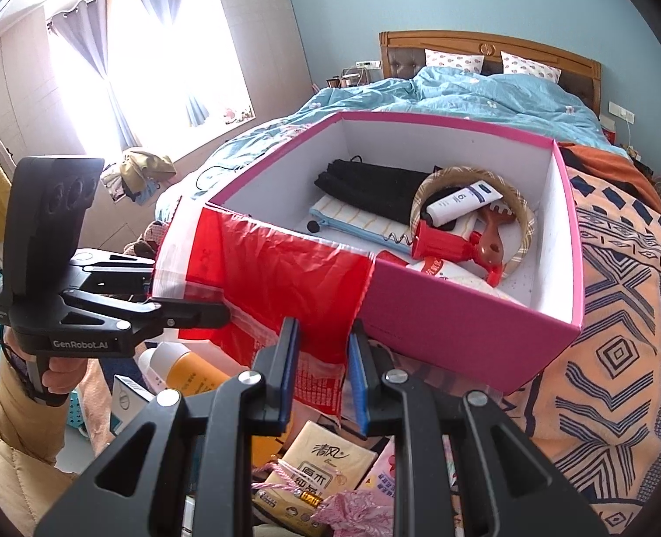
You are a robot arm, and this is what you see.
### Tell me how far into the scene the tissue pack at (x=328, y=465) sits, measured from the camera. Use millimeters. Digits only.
138

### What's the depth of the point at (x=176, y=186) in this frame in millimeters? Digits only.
942

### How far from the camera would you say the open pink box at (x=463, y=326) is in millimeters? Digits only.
130

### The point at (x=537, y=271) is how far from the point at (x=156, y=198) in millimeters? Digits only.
2185

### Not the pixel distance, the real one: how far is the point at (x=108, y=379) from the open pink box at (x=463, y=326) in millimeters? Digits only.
364

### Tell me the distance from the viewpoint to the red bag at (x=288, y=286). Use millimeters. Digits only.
125

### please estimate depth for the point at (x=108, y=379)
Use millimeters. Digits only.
221

